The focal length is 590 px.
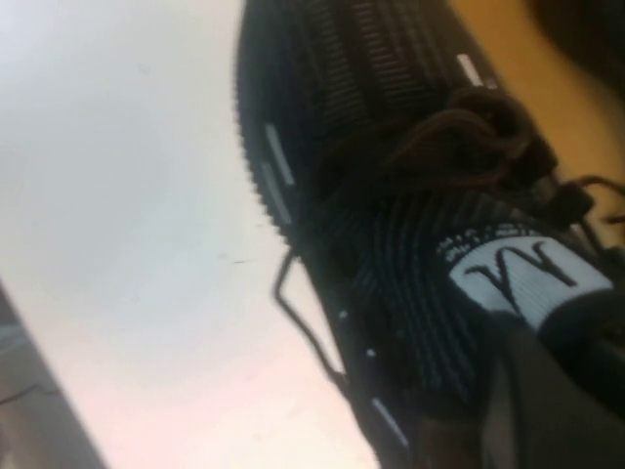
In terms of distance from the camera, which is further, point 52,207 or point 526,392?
point 52,207

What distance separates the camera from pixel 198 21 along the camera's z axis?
0.407 metres

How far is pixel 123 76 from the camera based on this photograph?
0.400m

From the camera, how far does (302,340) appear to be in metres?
0.376

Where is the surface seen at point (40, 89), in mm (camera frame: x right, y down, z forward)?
(-177, -102, 398)

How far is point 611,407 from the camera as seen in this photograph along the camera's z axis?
0.094 m

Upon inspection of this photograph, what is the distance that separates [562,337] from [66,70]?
38.1 cm

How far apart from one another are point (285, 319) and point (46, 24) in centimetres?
25.9

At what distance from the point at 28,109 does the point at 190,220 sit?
0.132 metres

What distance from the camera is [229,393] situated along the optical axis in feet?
1.213

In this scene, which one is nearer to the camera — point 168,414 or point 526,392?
point 526,392

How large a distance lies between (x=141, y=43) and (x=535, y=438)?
39.4 centimetres

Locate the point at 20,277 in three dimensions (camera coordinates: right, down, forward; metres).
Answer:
(-0.181, 0.024, 0.378)

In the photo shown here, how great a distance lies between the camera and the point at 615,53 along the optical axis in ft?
1.184

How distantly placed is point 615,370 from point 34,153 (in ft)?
1.253

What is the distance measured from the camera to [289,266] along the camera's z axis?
1.255 feet

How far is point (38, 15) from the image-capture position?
0.406 meters

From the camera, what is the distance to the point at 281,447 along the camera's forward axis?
1.200 ft

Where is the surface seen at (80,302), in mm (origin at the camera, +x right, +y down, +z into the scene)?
(-142, 39, 376)
